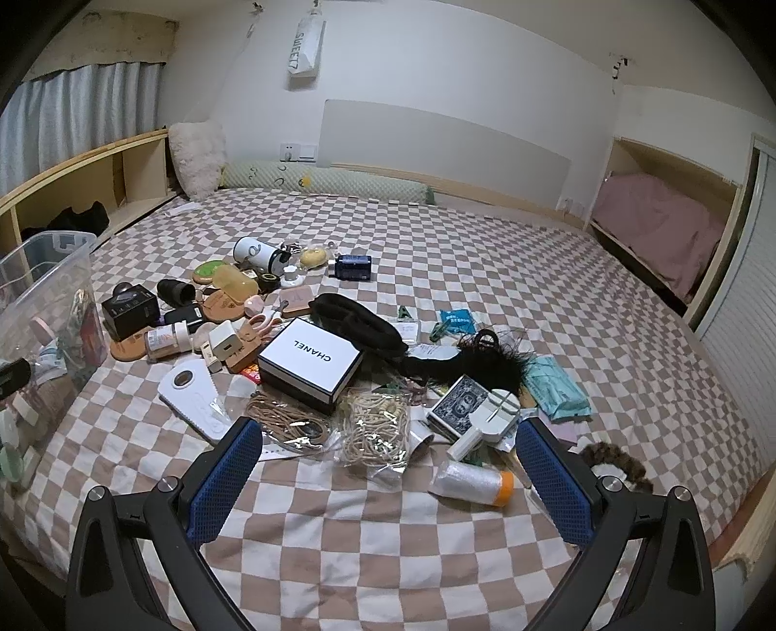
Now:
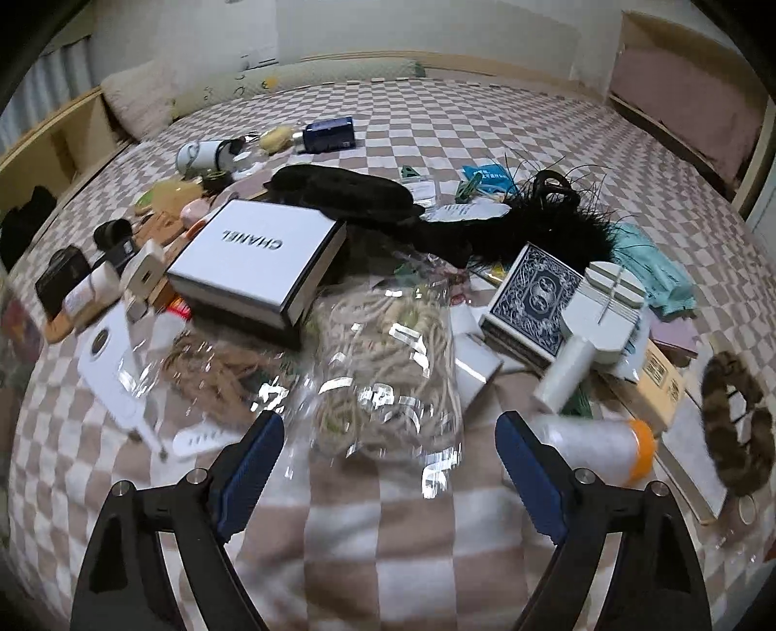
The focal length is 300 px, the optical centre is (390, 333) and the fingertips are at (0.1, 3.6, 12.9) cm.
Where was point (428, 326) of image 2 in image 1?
[399, 413]
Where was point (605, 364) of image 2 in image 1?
[491, 442]
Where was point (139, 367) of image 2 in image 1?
[223, 405]
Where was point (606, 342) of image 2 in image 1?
[490, 430]
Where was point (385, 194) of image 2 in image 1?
[388, 341]
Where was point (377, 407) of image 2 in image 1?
[373, 443]
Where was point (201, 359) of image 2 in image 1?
[272, 410]
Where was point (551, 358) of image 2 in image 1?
[460, 436]
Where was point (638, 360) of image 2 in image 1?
[513, 442]
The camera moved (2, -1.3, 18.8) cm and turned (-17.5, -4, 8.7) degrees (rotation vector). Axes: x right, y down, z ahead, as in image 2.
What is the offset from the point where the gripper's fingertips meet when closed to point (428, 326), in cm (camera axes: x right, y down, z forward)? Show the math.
In image 1: (399, 413)
Lens distortion: too large to triangulate
Estimated depth ≈ 14.8 cm
Right of the camera = (x - centre x) × depth / focal length = (428 - 390) × 14.8 / 300 = 1.9 cm
Down from the camera = (y - centre y) × depth / focal length = (326 - 333) × 14.8 / 300 = -0.3 cm
Offset = (right, down, depth) - fingertips = (1.9, -0.3, 14.8) - (0.1, 3.6, 12.9) = (1.8, -3.9, 1.9) cm
Between the fingers? no
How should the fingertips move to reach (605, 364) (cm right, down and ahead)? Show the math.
In image 1: (491, 442)
Lens distortion: too large to triangulate
Estimated depth ≈ 15.2 cm
Right of the camera ≈ 13.5 cm
Down from the camera ≈ 1.9 cm
Offset = (right, down, depth) - fingertips = (13.5, 1.9, 15.2) - (0.1, 3.6, 12.9) = (13.4, -1.7, 2.3) cm
Between the fingers? no
